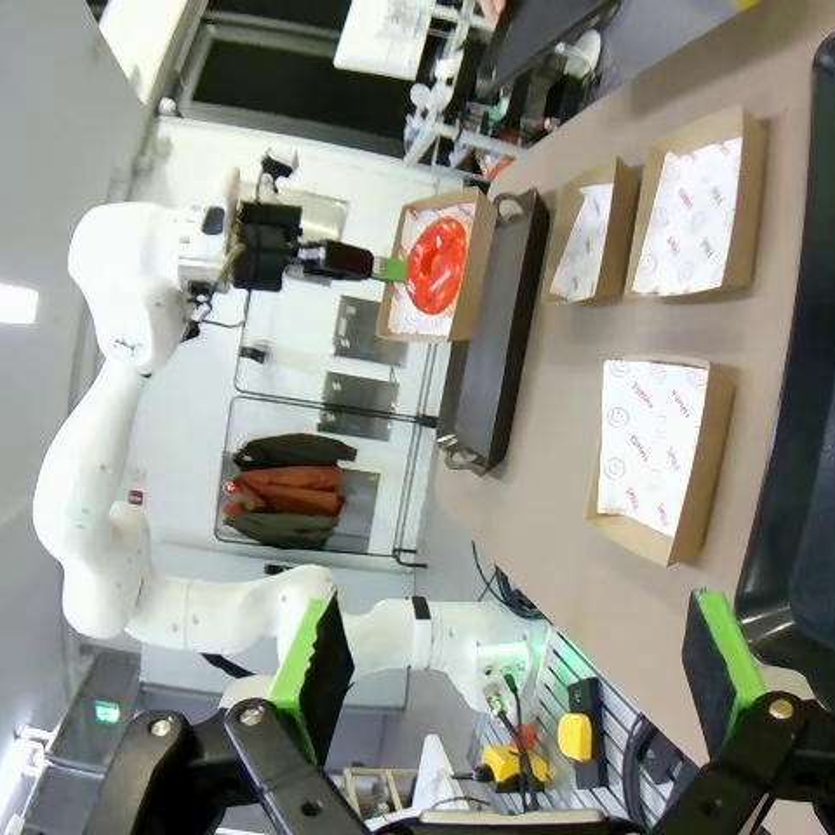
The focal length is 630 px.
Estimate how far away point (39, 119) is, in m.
2.037
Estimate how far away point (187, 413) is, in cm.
387.1
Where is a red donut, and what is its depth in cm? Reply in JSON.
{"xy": [439, 253], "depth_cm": 56.1}
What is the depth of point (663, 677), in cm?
44.1
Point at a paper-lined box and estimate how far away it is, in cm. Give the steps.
Position in the image: (663, 404)
Endpoints: (647, 559), (671, 359)
Apparent size = √((671 - 647)² + (559 - 359)²) = 201 px
Actual size ≈ 15.3 cm
Distance = focal length × actual size / apparent size = 630 × 15.3 / 201 = 48.0 cm
